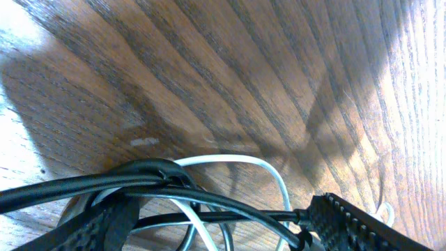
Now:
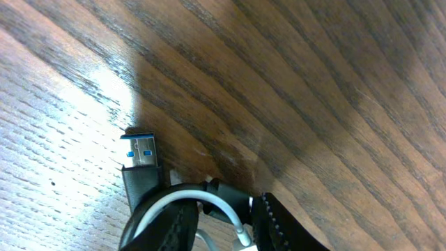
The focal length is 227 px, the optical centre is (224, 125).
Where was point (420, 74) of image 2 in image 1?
[387, 82]
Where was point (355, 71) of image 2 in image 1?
[346, 75]
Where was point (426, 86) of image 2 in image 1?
[388, 92]
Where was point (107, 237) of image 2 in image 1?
hidden
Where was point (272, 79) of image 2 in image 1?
[284, 76]
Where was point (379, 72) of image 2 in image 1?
[362, 78]
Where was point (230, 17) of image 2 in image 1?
[261, 12]
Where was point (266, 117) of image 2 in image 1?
[271, 109]
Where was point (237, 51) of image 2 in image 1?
[261, 47]
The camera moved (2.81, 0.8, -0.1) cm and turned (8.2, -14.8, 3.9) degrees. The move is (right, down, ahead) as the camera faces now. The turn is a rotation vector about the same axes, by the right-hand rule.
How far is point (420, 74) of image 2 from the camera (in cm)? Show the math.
In image 1: (387, 82)
Lens distortion: small
Corrected for the turn = (387, 82) rotated by (-8.2, 14.8, -3.9) degrees = (490, 92)
Parallax in x = 490 - 420 = 70 px
Pixels from centre = 490 - 224 = 266 px
Depth = (focal length * move right - pixels from centre * move ahead) / parallax = (227 * 2.81 - 266 * (-0.1)) / 70 = (637.87 - (-26.6)) / 70 = 664.47 / 70 = 9.5 cm
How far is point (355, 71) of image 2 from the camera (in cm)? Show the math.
In image 1: (346, 75)
Lens distortion: small
Corrected for the turn = (346, 75) rotated by (-8.2, 14.8, -3.9) degrees = (427, 90)
Parallax in x = 427 - 355 = 72 px
Pixels from centre = 427 - 224 = 203 px
Depth = (focal length * move right - pixels from centre * move ahead) / parallax = (227 * 2.81 - 203 * (-0.1)) / 72 = (637.87 - (-20.3)) / 72 = 658.17 / 72 = 9.1 cm
